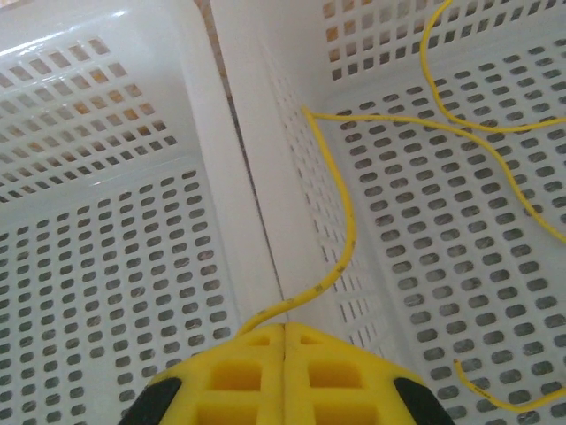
Is the white basket seen at (455, 276) less than 20cm from the gripper's fingertips?
A. Yes B. No
A
